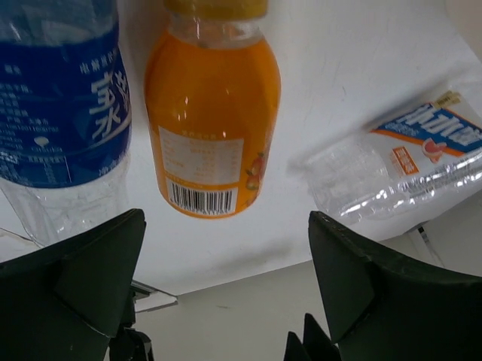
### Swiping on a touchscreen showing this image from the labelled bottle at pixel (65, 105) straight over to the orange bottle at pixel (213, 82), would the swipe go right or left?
right

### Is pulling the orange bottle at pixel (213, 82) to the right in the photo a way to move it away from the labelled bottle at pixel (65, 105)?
yes

